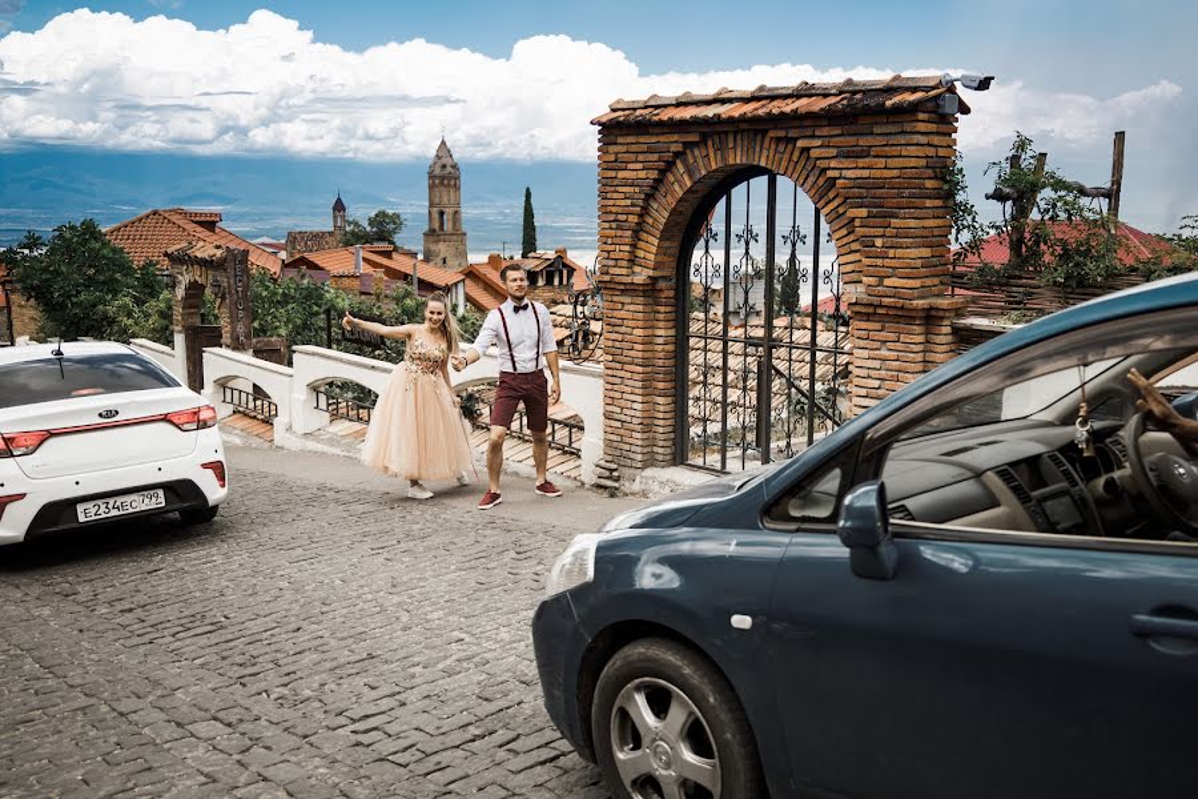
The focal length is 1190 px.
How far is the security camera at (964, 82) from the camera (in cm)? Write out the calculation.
Edges: (940, 78), (992, 84)
Actual span ≈ 35.1 cm
Span in the image = √((992 − 940)² + (84 − 78)²) = 52 px
Depth = focal length × actual span ÷ span in the image = 1190 × 35.1 ÷ 52 = 803.2 cm
